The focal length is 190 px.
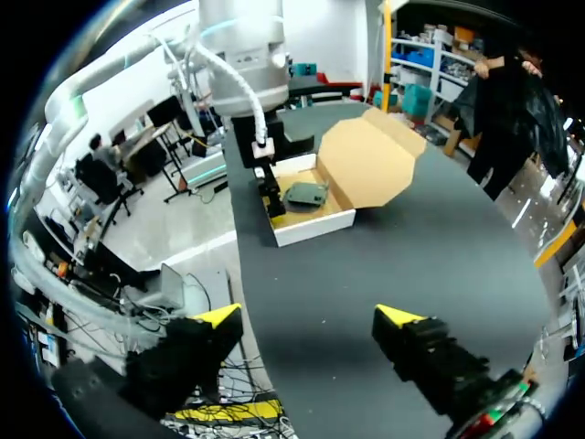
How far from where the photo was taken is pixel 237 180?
1.545 feet

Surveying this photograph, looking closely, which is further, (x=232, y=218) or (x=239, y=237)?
(x=232, y=218)

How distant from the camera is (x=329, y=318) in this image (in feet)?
0.856

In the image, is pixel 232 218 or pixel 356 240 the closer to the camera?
pixel 356 240

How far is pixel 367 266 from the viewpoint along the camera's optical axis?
30.3cm

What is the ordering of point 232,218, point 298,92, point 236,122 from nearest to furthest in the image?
point 236,122, point 298,92, point 232,218

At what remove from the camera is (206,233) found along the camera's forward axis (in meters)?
1.362

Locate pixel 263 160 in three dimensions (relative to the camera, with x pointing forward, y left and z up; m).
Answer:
(0.247, 0.058, 0.102)

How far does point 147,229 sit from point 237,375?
5.580 feet

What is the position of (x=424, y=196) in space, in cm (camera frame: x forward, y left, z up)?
(38.8, -28.5, 9.2)

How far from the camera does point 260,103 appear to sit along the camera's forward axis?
0.171 meters

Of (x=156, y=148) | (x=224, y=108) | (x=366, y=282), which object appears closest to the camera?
(x=224, y=108)

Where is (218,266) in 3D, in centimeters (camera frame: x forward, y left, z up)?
(107.5, 53.4, -19.5)

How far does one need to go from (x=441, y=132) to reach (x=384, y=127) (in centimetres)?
274.7

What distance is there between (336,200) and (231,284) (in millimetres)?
958

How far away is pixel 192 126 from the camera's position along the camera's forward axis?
1.456 metres

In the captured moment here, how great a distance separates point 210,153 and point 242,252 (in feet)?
5.242

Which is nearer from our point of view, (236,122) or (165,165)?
(236,122)

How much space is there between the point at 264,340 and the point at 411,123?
2926mm

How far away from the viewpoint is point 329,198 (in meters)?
0.391

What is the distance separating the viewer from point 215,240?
1309 mm

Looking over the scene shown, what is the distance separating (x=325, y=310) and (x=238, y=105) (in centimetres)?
29.3

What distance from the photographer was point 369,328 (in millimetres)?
245
